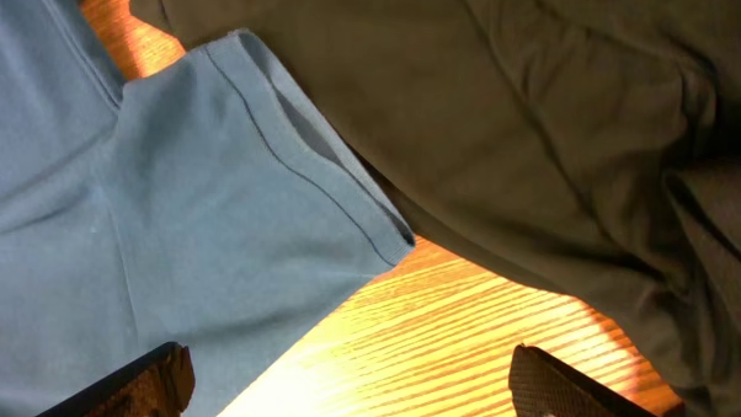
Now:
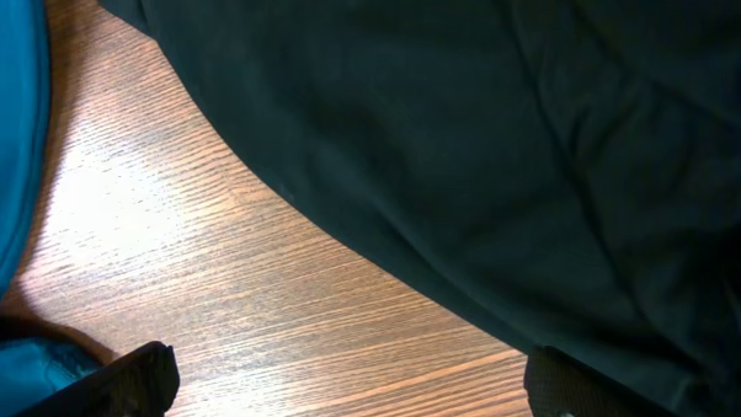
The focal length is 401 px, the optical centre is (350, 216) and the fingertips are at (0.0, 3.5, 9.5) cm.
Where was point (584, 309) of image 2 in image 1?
[555, 234]
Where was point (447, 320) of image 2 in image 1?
[437, 256]
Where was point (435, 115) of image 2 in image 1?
[406, 76]
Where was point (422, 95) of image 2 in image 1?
[394, 61]
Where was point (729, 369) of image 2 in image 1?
[686, 273]
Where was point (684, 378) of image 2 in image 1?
[649, 284]
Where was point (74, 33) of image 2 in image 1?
[113, 40]
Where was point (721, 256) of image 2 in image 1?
[664, 172]
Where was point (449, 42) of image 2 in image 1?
[412, 15]
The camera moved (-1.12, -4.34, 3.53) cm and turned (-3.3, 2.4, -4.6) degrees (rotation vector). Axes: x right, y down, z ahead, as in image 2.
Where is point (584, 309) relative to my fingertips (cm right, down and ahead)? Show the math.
Match in image 1: (555, 234)
Lens distortion: small
Corrected for the turn = (555, 234) rotated by (3.3, -2.4, 4.6) degrees = (533, 226)
Disparity in y = 226 - 309 = -83 px
Pixels from centre = 226 - 216 = 10 px
Depth = (focal length * move down - pixels from centre * move ahead) / disparity = (401 * (-4.34) - 10 * 3.53) / (-83) = (-1740.34 - 35.3) / (-83) = -1775.64 / (-83) = 21.4 cm
Right of the camera = (x - centre x) * depth / focal length = (584 - 350) * 21.4 / 401 = 12.5 cm
Down from the camera = (y - centre y) * depth / focal length = (309 - 216) * 21.4 / 401 = 5.0 cm
Offset = (right, down, depth) - fingertips = (12.5, 5.0, 21.4) - (0.0, 3.5, 9.5) = (12.5, 1.5, 11.9) cm
Between the fingers? no
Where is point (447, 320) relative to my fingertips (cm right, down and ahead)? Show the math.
Match in image 1: (437, 256)
Lens distortion: small
Corrected for the turn = (437, 256) rotated by (3.3, -2.4, 4.6) degrees = (417, 239)
Disparity in y = 239 - 320 = -81 px
Pixels from centre = 239 - 216 = 23 px
Depth = (focal length * move down - pixels from centre * move ahead) / disparity = (401 * (-4.34) - 23 * 3.53) / (-81) = (-1740.34 - 81.19) / (-81) = -1821.53 / (-81) = 22.5 cm
Right of the camera = (x - centre x) * depth / focal length = (447 - 350) * 22.5 / 401 = 5.4 cm
Down from the camera = (y - centre y) * depth / focal length = (320 - 216) * 22.5 / 401 = 5.8 cm
Offset = (right, down, depth) - fingertips = (5.4, 5.8, 22.5) - (0.0, 3.5, 9.5) = (5.4, 2.3, 13.0) cm
Between the fingers? no
